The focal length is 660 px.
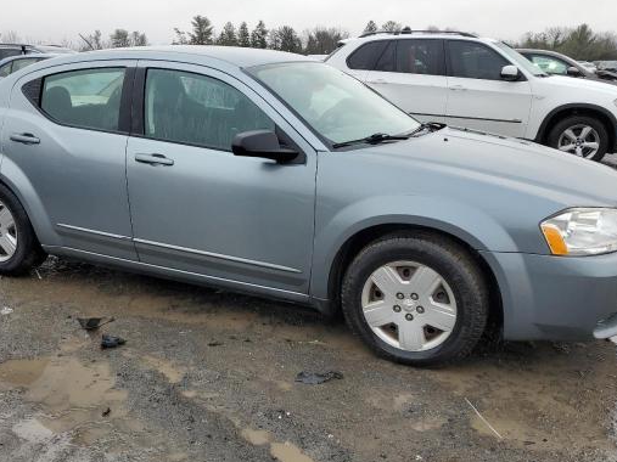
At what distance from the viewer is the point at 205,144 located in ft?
13.0

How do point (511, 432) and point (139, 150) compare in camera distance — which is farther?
point (139, 150)

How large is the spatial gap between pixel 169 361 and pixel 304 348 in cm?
79

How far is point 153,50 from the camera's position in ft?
14.4

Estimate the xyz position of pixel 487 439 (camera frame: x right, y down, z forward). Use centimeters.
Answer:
(81, 94, 299)

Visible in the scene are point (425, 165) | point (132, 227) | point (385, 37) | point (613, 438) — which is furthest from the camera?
point (385, 37)

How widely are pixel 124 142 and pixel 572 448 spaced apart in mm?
3030

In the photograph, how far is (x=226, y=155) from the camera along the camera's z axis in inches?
153

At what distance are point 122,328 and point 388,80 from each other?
646cm

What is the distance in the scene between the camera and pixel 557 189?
11.2 feet

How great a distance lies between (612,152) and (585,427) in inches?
292

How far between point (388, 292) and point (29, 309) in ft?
8.16

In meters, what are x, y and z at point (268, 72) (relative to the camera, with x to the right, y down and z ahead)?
(-0.25, -0.98, 4.12)

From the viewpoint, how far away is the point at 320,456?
284 centimetres

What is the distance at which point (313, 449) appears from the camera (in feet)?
9.48

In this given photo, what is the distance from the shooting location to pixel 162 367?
3.63 metres

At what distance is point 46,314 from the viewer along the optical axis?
14.3 ft

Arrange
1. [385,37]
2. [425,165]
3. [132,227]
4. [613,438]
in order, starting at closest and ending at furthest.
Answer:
[613,438] < [425,165] < [132,227] < [385,37]

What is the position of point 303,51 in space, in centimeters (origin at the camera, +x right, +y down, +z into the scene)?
(-40, -1398, 5235)

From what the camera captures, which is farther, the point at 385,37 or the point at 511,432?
the point at 385,37

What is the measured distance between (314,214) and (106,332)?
1.55 metres

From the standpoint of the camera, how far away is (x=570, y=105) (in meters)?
9.09
